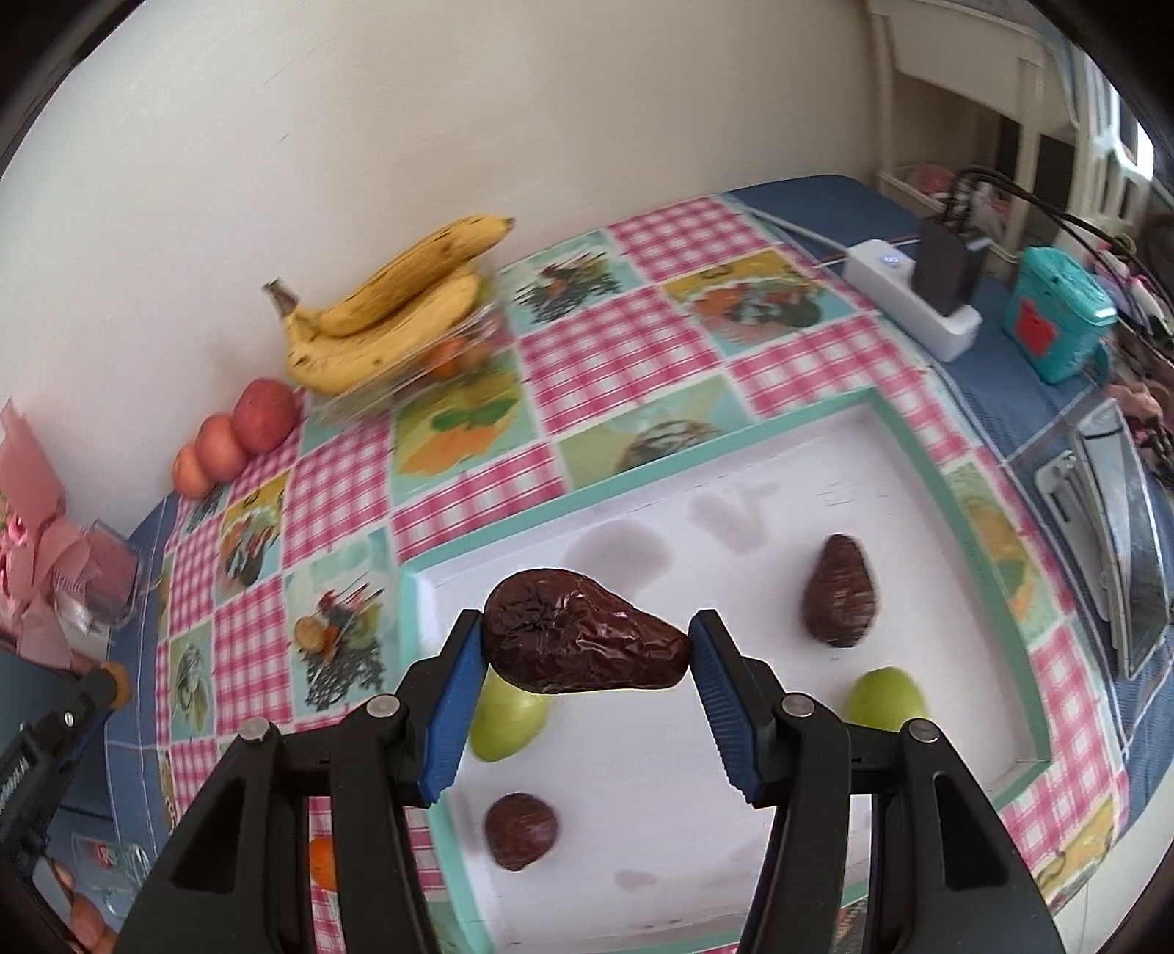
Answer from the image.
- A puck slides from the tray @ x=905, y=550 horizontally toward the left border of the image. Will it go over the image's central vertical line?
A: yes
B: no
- A
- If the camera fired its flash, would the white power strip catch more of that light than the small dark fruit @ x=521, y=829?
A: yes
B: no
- B
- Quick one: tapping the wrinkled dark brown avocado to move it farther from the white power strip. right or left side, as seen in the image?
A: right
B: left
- A
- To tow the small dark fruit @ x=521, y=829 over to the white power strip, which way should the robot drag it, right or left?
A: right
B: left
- A
